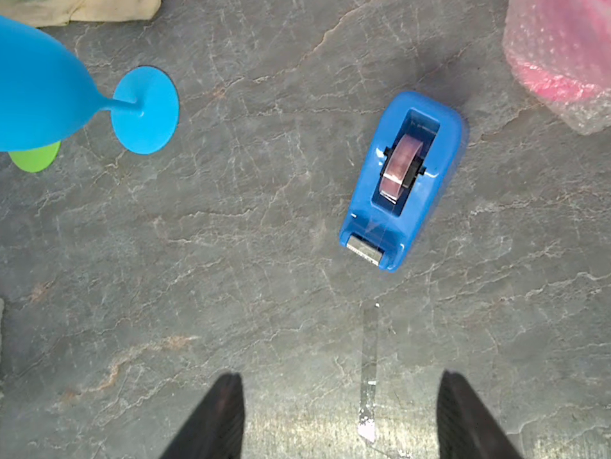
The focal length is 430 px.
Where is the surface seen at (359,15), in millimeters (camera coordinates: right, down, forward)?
(43, -159, 322)

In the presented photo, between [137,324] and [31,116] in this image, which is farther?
[137,324]

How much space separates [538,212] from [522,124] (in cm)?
5.9

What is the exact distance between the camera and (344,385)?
364 millimetres

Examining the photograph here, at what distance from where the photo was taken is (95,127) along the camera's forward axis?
42.3cm

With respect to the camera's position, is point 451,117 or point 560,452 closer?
point 451,117

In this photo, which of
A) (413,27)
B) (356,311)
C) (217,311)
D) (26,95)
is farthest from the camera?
(217,311)

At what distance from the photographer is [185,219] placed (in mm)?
398

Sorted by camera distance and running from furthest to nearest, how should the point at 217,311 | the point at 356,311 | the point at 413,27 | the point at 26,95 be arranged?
the point at 217,311
the point at 356,311
the point at 413,27
the point at 26,95

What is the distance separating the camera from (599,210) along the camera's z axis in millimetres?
284

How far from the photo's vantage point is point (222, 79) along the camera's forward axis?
1.214 feet

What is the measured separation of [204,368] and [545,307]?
28.3 centimetres

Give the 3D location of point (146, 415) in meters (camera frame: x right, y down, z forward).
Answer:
(-0.143, 0.153, 0.435)

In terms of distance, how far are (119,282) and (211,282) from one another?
0.098m

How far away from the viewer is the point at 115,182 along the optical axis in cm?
42.1

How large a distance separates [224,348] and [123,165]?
18.3cm

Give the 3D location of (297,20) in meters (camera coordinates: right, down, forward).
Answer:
(-0.006, -0.162, 0.340)

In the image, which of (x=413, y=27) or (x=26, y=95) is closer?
(x=26, y=95)

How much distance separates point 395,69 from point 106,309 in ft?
1.106

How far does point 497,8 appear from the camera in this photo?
0.943ft

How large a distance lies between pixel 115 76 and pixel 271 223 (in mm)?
205

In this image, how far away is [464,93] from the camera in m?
0.303

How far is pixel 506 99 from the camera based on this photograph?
29.4cm
